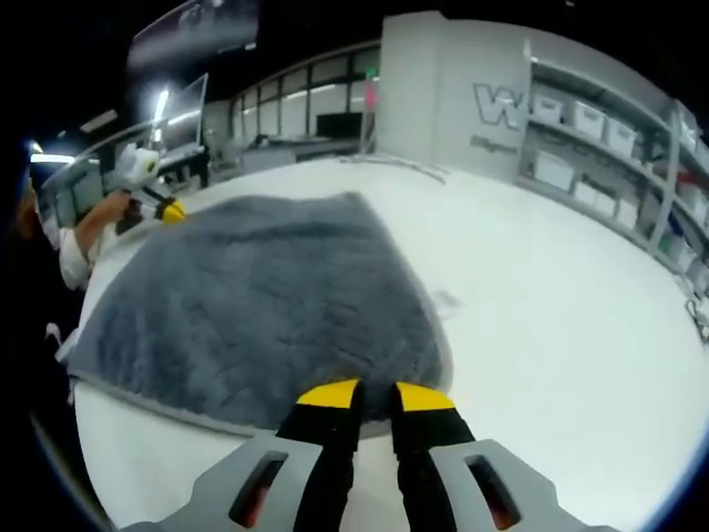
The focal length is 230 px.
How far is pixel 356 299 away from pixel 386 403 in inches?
2.91

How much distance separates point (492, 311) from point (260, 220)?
25.4 cm

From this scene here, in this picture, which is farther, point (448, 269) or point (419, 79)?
point (419, 79)

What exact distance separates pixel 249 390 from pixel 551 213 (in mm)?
774

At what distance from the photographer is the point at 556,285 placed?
0.220m

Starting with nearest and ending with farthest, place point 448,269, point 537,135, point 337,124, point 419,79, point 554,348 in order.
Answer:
1. point 554,348
2. point 448,269
3. point 537,135
4. point 419,79
5. point 337,124

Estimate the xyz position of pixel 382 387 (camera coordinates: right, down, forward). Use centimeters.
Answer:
(0.7, 5.7, 11.1)

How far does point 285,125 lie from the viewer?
421.7 centimetres

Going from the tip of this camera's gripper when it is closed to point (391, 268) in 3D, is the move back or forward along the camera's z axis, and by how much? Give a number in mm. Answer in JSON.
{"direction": "forward", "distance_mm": 63}

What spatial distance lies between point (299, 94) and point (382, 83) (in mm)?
2494

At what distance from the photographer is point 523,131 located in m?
1.396

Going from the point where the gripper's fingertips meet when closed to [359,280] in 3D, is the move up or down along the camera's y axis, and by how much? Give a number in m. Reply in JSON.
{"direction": "up", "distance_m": 0.052}

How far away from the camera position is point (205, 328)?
0.126 m

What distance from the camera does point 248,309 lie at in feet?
0.472

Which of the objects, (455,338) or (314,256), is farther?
(314,256)

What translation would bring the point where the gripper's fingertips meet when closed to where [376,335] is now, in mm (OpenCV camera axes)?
(-7, -20, 9)

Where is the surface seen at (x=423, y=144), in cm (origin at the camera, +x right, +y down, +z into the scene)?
(67.4, -161.5, 251.0)

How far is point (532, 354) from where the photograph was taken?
0.143 meters

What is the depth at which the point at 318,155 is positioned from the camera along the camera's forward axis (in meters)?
2.317

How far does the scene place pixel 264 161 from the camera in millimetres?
2177

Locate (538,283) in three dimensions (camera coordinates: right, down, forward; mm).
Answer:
(199, 8, 223)

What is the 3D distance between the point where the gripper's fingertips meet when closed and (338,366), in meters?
0.030

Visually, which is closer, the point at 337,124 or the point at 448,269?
the point at 448,269

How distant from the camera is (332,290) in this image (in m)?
0.164

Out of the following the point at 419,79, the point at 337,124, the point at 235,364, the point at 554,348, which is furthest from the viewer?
the point at 337,124

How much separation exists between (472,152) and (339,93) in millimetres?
2684

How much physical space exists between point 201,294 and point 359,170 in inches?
26.14
